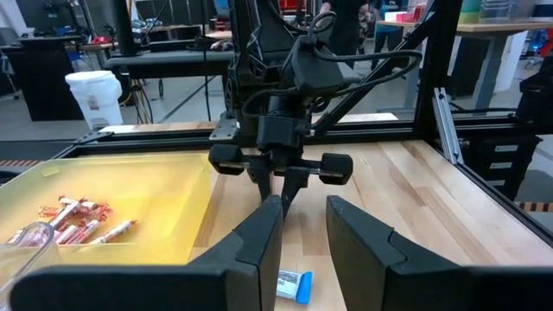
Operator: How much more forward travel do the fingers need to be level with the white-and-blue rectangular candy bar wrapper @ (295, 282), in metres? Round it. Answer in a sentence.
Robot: Counting only the direction the gripper points, the white-and-blue rectangular candy bar wrapper @ (295, 282) is ahead of the jaw tips by 0.12 metres.
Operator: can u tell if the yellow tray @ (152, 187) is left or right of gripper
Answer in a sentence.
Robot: To reach the yellow tray @ (152, 187), the hand has to go left.
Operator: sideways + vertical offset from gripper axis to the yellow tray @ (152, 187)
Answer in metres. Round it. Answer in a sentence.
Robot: The in-plane displacement from the gripper axis to the yellow tray @ (152, 187) amounts to 0.21 metres left and 0.14 metres down.
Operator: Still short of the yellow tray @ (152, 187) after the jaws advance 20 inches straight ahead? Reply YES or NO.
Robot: NO
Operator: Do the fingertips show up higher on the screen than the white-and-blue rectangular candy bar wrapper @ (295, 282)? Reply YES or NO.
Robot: YES.
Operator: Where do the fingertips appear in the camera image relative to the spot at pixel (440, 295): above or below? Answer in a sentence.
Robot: The fingertips appear above the spot at pixel (440, 295) in the camera image.
